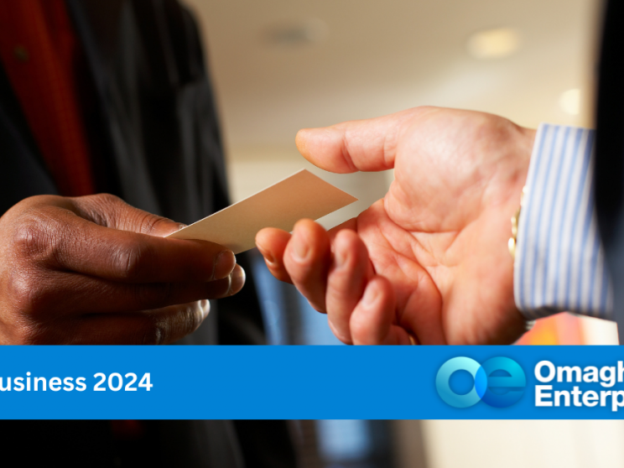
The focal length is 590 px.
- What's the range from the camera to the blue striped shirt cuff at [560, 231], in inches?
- 10.3 inches
